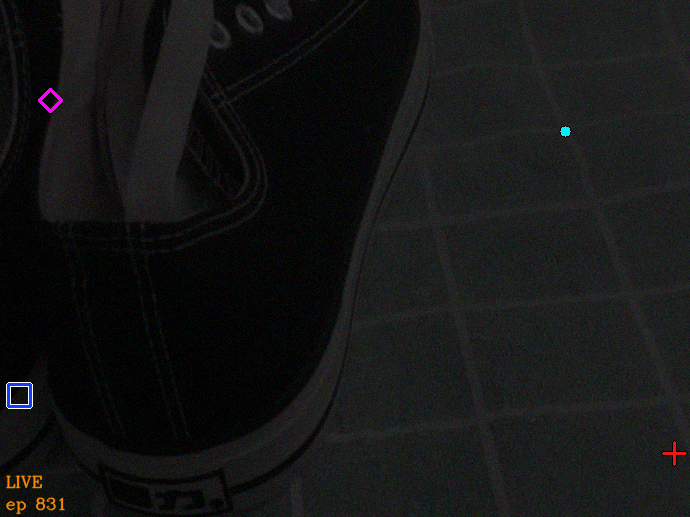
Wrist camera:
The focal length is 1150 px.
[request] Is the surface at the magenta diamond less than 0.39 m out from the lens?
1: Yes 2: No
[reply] 1
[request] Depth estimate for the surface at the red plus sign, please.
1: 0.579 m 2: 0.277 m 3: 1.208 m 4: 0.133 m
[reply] 2
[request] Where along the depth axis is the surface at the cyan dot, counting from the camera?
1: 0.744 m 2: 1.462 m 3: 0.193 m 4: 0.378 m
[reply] 4
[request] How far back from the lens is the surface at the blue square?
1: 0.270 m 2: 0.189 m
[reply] 1
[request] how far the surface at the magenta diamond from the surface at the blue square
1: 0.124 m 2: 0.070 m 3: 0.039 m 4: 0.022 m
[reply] 2
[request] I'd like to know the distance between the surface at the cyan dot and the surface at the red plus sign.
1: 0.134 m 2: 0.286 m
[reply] 1
